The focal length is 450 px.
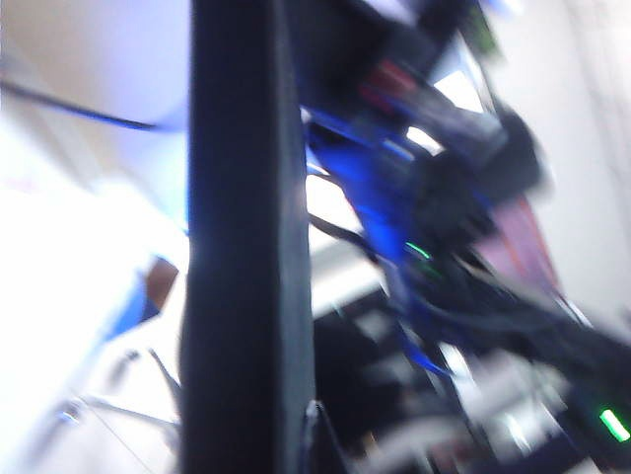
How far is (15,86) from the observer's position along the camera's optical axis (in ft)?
1.37

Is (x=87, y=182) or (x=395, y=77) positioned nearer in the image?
(x=395, y=77)

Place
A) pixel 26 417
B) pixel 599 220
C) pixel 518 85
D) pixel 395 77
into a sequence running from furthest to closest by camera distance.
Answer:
pixel 599 220 → pixel 518 85 → pixel 26 417 → pixel 395 77

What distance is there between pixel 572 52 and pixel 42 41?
418.6 cm

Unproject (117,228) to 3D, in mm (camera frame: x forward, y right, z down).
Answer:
(476, -218, -10)

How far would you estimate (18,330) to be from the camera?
30.4 centimetres

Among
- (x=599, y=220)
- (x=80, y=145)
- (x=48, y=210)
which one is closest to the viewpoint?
(x=48, y=210)

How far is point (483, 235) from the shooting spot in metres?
0.28

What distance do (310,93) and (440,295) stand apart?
15.9 cm

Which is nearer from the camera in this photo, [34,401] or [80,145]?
[34,401]

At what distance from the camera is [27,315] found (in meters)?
0.32

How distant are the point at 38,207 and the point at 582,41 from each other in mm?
4309

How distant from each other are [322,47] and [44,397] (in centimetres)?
28.6

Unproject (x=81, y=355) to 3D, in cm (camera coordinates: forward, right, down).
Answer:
(34.8, -18.8, 9.1)

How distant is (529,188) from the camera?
264 millimetres

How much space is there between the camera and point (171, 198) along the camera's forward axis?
1.987 ft

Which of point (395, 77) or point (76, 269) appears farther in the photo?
point (76, 269)

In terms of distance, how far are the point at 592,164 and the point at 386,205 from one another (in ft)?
14.82

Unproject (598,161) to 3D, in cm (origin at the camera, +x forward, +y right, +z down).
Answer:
(403.1, 246.4, -68.6)

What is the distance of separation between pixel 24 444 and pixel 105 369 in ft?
5.04

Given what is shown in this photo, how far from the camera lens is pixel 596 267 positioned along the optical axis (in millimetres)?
4438

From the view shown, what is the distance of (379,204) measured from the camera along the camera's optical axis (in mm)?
243

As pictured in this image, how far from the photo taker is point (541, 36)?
141.48 inches
